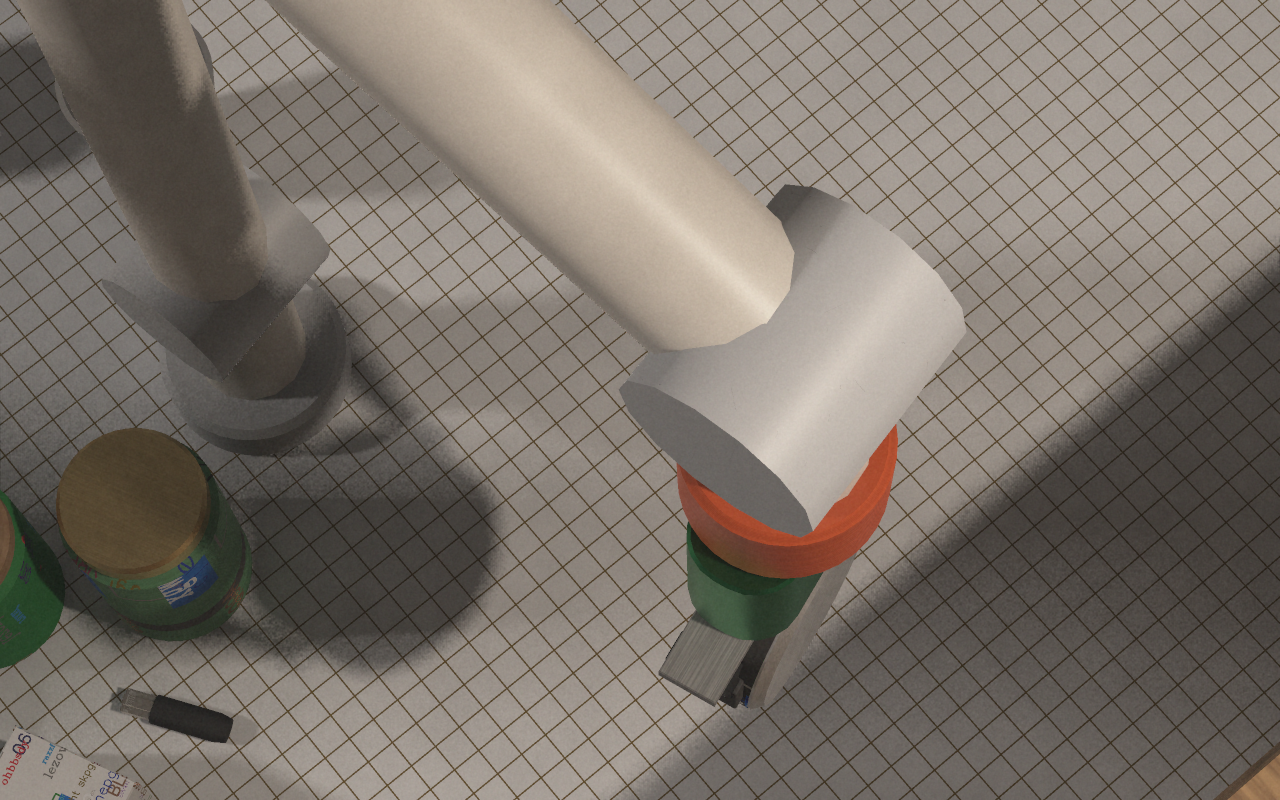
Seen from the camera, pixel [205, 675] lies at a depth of 1.36 m.
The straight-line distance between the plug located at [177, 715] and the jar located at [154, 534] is 0.14 m.
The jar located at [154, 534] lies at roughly 1.24 m from the camera.
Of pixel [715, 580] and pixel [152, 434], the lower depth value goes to pixel [715, 580].
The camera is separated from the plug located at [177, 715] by 1.34 m.
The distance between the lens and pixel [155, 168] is 1.08 m.
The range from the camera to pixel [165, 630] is 1.34 m.
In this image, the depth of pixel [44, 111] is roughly 1.45 m.
